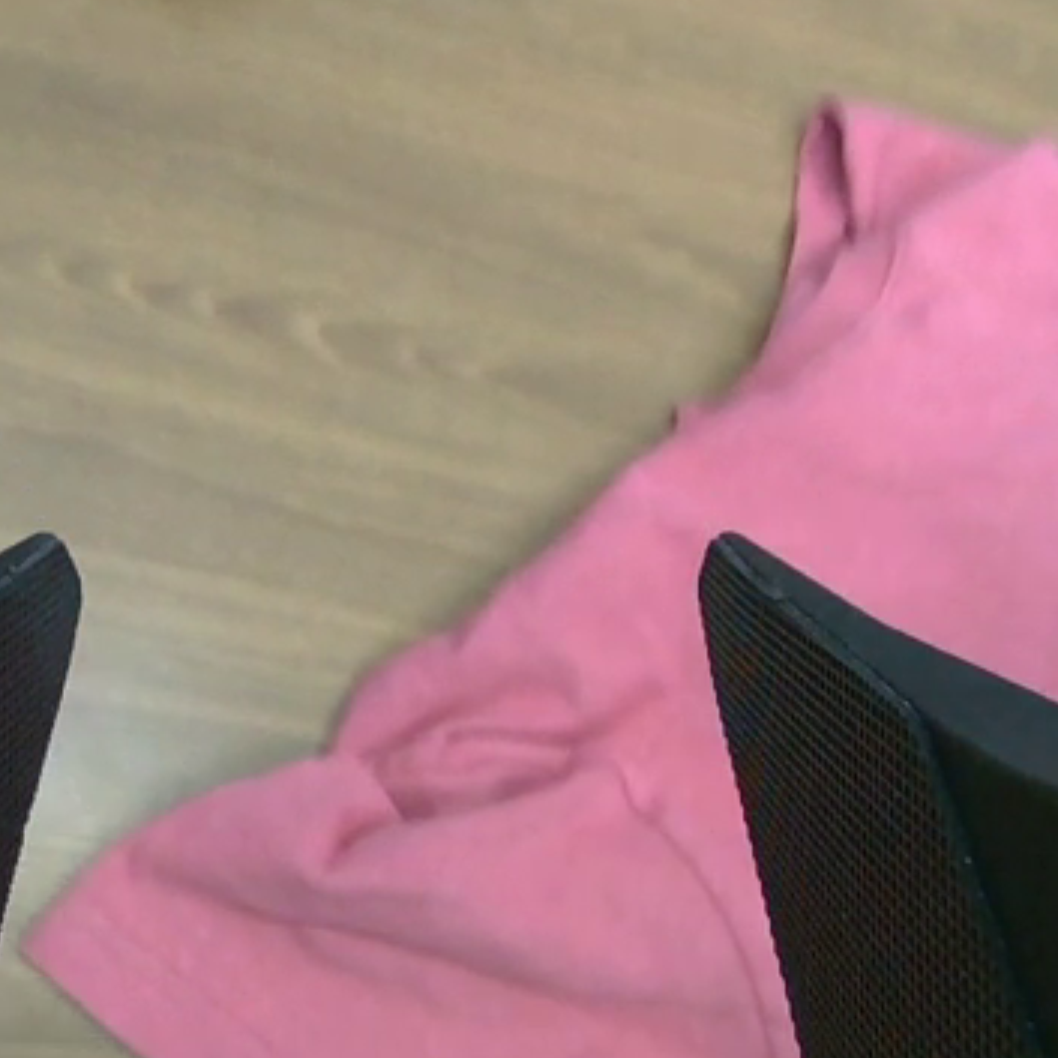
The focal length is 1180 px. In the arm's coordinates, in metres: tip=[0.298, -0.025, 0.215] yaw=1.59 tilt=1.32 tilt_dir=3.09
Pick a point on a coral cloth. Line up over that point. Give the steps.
Coral cloth: pixel (487, 912)
Spot straight below the gripper: (209, 778)
Error right in the picture ≈ 0.079 m
Error up in the picture ≈ -0.035 m
Picture right, in the arm's axes = (cos(yaw), sin(yaw)) = (cos(1.59), sin(1.59)) = (-0.019, 1.000)
Picture up, in the arm's axes = (-sin(yaw), cos(yaw)) = (-1.000, -0.019)
Move = error right × picture right + error up × picture up = 0.079 × (-0.019, 1.000) + (-0.035) × (-1.000, -0.019) = (0.033, 0.080) m
Goal = tip + move = (0.298, -0.025) + (0.033, 0.080) = (0.331, 0.055) m
Length of the move = √(0.033² + 0.080²) = 0.087 m
Lined up before the move (within 0.02 m)? 0.087 ≥ 0.02, so no
